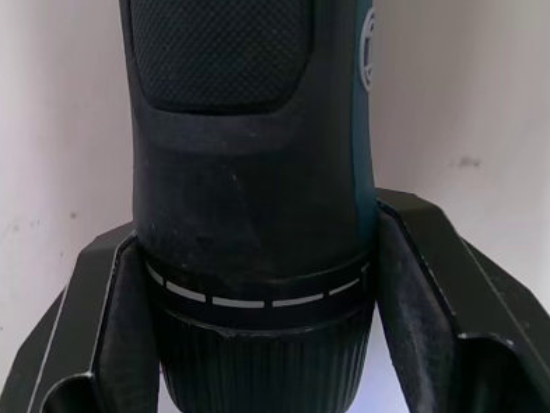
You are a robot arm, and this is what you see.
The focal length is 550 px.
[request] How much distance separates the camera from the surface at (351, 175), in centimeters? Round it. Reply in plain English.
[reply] The distance from the camera to the surface at (351, 175) is 7 centimeters.
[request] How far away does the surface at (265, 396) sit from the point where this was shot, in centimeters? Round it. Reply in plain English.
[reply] The distance between the lens and the surface at (265, 396) is 8 centimeters.
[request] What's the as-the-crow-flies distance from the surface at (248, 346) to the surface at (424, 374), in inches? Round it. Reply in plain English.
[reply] The segment joining the surface at (248, 346) and the surface at (424, 374) has a length of 1 inch.
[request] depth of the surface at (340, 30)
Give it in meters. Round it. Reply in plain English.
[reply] Along the camera's viewing axis, the surface at (340, 30) is 0.07 meters out.
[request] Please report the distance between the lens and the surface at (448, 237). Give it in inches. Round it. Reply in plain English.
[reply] The surface at (448, 237) is at a depth of 3 inches.
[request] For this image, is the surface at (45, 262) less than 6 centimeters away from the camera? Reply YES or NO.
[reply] NO
